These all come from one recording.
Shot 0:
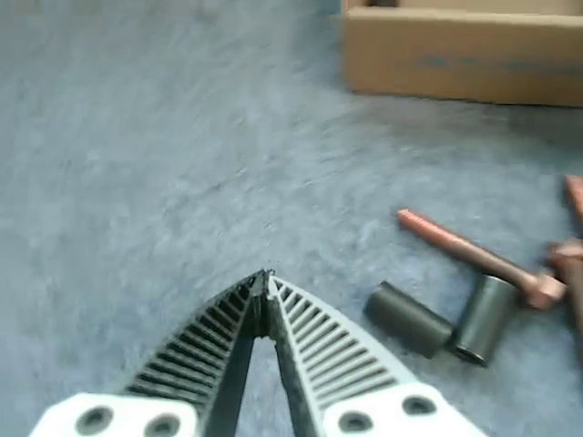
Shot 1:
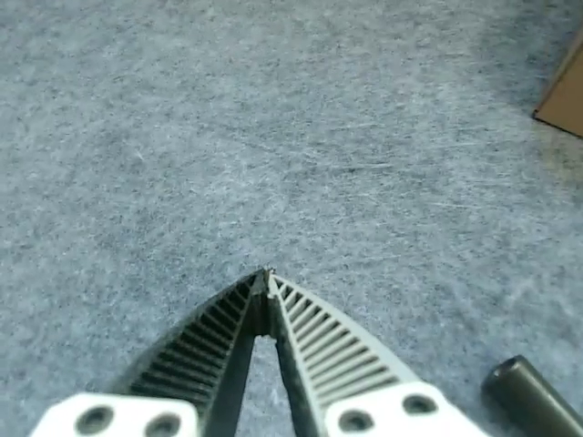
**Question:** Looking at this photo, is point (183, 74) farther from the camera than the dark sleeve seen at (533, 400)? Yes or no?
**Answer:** yes

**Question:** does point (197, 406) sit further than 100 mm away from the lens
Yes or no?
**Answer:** no

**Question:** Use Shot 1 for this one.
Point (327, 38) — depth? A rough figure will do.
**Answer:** Roughly 239 mm from the viewpoint.

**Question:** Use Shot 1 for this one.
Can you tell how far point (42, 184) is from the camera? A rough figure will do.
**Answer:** About 218 mm from the camera.

